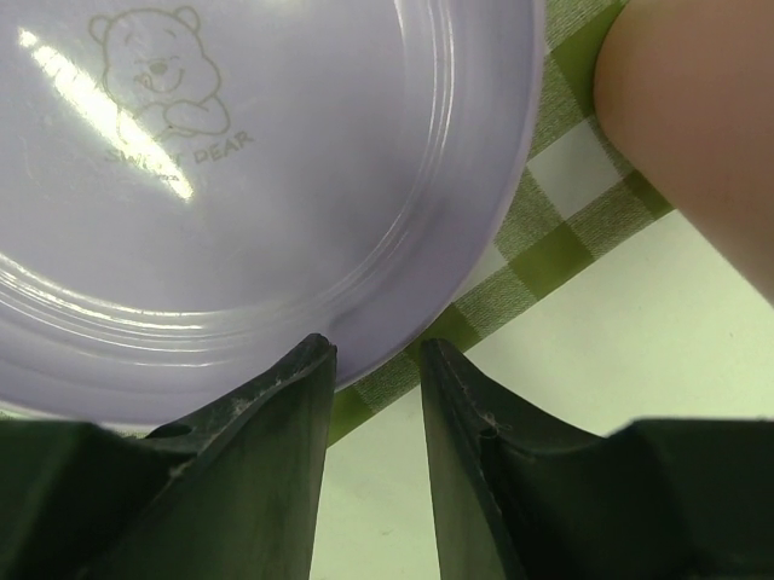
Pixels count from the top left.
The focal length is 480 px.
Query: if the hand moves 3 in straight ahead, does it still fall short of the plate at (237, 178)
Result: No.
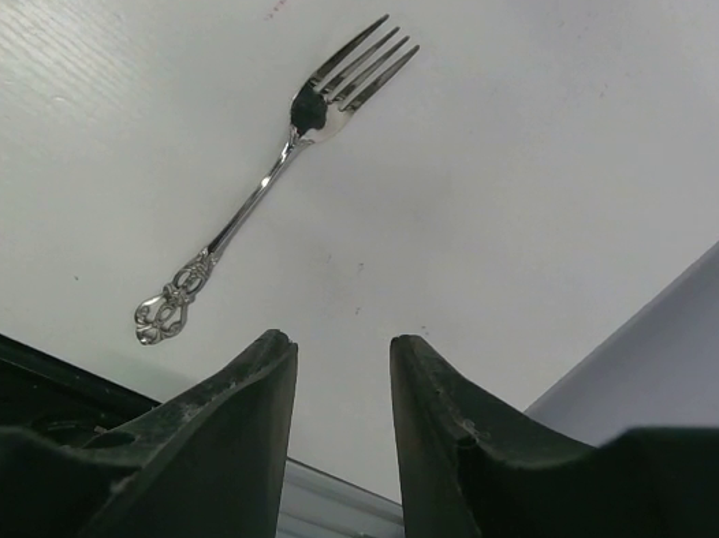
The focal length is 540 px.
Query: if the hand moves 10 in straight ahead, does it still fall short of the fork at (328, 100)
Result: No.
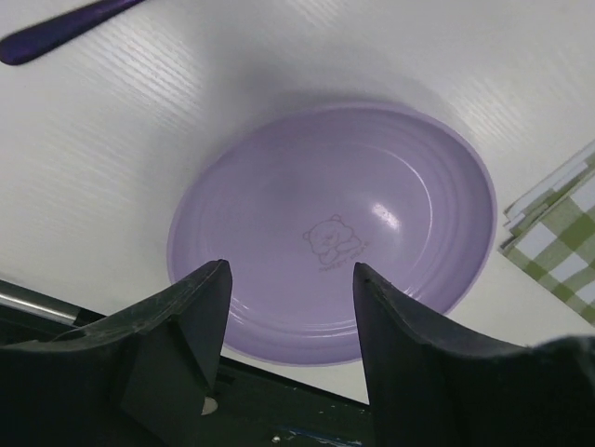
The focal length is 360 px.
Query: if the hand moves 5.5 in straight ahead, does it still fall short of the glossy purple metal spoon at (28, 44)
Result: No.
